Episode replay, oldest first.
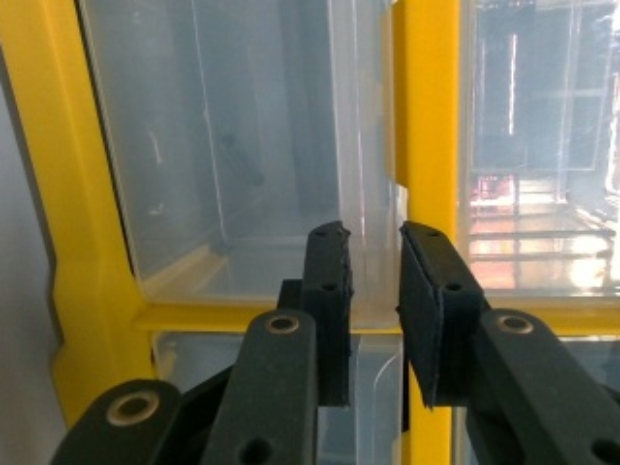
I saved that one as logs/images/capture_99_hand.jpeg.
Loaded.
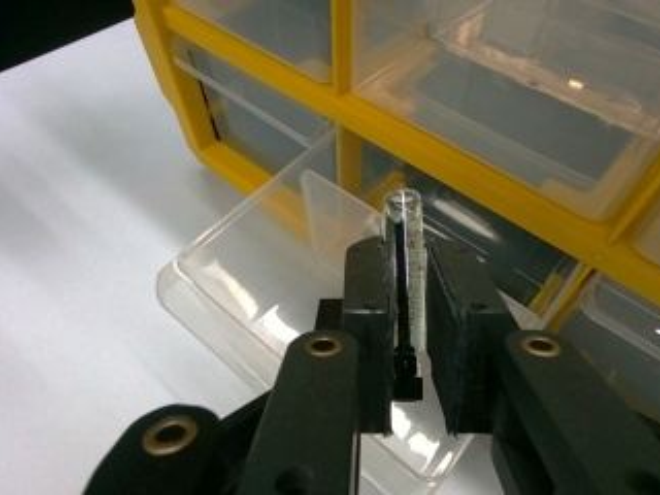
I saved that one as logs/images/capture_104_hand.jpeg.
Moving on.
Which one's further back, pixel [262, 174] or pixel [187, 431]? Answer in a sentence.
Comparing pixel [262, 174] with pixel [187, 431], the object at greater depth is pixel [262, 174].
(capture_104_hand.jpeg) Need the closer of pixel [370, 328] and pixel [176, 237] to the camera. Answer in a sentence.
Of pixel [370, 328] and pixel [176, 237], nearest the camera position is pixel [370, 328].
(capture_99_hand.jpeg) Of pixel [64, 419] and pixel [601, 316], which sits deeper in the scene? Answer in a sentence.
Of pixel [64, 419] and pixel [601, 316], the more remote from the camera is pixel [64, 419].
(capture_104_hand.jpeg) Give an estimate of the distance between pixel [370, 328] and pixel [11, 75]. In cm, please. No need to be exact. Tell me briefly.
Between pixel [370, 328] and pixel [11, 75], the distance is 47 centimeters.
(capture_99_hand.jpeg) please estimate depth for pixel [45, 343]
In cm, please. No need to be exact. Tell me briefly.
The depth of pixel [45, 343] is 13 centimeters.
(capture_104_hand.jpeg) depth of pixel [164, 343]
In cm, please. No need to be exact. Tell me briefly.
The z-distance from the camera to pixel [164, 343] is 26 centimeters.
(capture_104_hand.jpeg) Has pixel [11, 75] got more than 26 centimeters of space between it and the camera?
Yes
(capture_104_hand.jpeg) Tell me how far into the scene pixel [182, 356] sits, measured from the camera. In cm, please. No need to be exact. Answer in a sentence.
The distance from the camera to pixel [182, 356] comes out to 26 centimeters.
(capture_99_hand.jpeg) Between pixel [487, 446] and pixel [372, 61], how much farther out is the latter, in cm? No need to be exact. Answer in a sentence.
Seen from the camera, pixel [372, 61] lies further off than pixel [487, 446] by about 2 centimeters.
